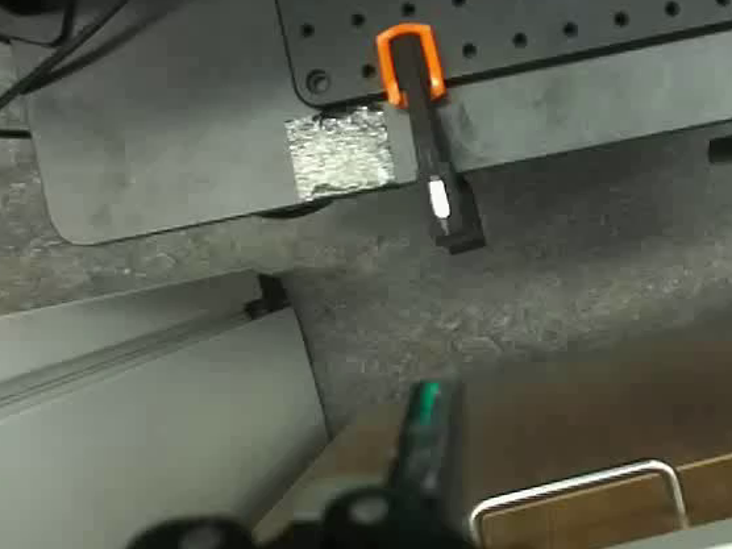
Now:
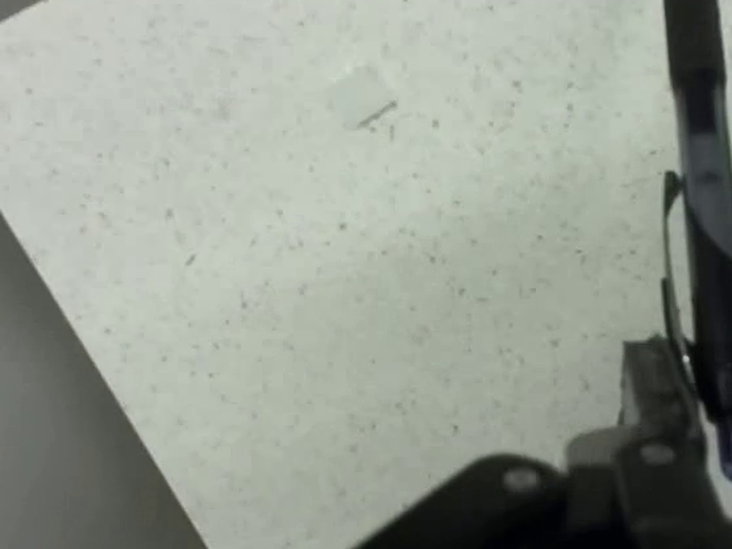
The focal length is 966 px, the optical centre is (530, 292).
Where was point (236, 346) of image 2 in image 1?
out of view
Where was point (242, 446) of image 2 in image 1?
out of view
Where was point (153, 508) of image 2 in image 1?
out of view
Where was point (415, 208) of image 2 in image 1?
out of view
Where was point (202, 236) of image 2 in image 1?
out of view
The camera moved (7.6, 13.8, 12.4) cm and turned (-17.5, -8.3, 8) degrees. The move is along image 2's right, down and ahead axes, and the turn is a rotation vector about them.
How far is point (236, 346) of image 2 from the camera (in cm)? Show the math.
In image 1: out of view, so can't triangulate
Estimated depth ≈ 33.7 cm
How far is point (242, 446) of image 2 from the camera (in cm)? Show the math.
In image 1: out of view, so can't triangulate
Estimated depth ≈ 35.1 cm
